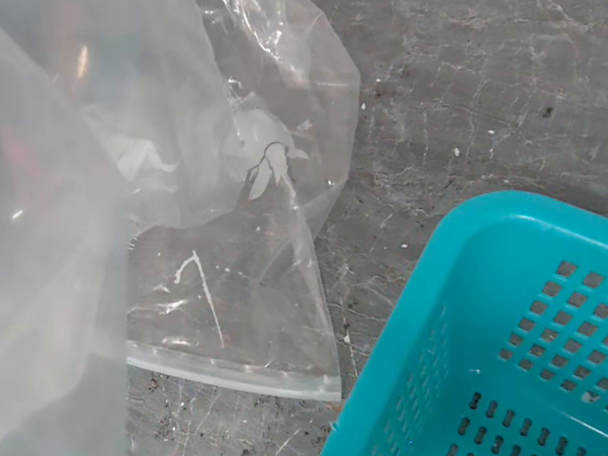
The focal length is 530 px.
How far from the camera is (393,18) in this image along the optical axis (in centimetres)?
43.4

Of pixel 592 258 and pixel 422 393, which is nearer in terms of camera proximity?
pixel 592 258

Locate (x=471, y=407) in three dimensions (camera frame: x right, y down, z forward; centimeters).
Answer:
(9.0, 9.4, 29.4)

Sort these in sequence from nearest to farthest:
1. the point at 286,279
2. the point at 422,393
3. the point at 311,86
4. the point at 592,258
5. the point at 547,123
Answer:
the point at 592,258, the point at 422,393, the point at 286,279, the point at 547,123, the point at 311,86

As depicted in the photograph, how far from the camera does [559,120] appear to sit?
0.378 meters

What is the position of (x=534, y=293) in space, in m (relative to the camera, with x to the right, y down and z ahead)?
(0.101, 0.029, 0.249)

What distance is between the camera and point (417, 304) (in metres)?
0.213

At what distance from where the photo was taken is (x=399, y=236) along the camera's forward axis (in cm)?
34.4

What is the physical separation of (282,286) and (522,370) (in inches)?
5.53

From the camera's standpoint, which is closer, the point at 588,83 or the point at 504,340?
the point at 504,340

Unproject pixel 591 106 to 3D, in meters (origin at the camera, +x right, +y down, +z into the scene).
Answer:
(0.183, -0.070, 0.381)

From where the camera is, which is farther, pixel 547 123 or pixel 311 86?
pixel 311 86

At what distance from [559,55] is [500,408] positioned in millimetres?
240

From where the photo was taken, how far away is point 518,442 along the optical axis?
0.281 meters

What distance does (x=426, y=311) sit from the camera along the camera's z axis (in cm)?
21.1

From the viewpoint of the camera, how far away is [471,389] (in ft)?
0.965

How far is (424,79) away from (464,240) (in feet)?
0.678

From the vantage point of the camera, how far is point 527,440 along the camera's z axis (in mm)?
282

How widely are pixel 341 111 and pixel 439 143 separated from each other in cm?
7.1

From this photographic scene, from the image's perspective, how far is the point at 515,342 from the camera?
0.899ft

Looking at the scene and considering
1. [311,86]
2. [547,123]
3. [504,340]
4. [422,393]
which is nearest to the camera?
[422,393]

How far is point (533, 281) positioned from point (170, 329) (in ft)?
0.671

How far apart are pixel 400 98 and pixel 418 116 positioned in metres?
0.020
